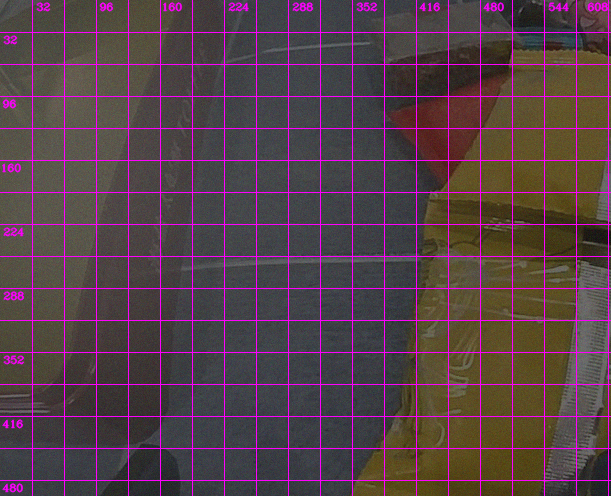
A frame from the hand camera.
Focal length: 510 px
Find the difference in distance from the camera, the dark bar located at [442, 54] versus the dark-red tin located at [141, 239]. 33 mm
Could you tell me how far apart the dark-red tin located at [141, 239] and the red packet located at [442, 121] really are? 119 mm
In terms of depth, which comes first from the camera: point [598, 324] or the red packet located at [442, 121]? point [598, 324]
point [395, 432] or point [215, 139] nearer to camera point [395, 432]
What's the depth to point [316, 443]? 147 mm
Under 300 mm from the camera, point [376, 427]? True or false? true
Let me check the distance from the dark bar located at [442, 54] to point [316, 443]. 156 mm
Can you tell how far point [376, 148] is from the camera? 205 mm
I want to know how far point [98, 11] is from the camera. 272 mm
